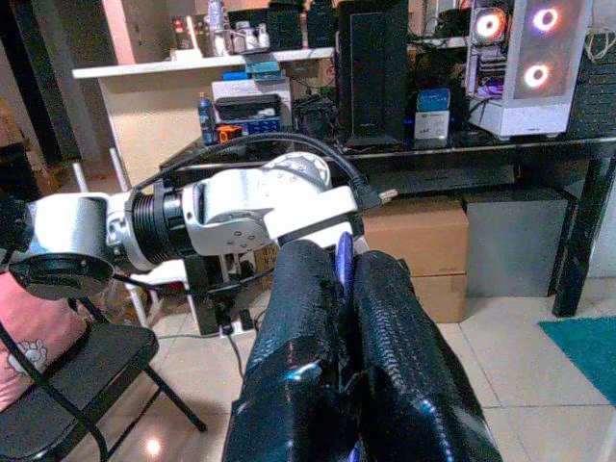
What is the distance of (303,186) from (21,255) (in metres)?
0.206

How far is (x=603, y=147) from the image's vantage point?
1.081 meters

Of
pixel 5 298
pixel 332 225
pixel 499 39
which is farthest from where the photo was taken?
pixel 499 39

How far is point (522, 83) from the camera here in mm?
1043

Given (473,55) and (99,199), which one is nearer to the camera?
(99,199)

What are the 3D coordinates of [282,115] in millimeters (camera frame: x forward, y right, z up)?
(1428, -92, 408)

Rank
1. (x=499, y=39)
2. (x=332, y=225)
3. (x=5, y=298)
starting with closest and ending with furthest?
(x=332, y=225)
(x=5, y=298)
(x=499, y=39)

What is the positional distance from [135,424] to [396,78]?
1162 millimetres

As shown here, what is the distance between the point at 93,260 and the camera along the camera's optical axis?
11.28 inches

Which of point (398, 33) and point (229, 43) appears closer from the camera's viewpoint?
point (398, 33)

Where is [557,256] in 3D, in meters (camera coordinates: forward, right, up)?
(1.346, 0.874, -0.103)

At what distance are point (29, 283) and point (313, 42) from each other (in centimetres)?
124.3

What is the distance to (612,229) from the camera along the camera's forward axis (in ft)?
4.169

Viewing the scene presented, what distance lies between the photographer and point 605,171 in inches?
43.89

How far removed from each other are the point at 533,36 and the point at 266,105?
0.798 metres

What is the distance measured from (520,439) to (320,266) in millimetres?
1145

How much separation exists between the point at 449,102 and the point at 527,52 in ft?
0.749

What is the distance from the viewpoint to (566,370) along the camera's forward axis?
1.110 meters

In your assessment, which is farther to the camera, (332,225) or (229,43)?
(229,43)

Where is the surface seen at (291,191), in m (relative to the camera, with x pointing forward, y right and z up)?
(0.277, -0.012, 0.026)

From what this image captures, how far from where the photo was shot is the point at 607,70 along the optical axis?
3.397ft

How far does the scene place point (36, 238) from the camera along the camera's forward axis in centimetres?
27.6

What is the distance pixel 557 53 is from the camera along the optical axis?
39.90 inches
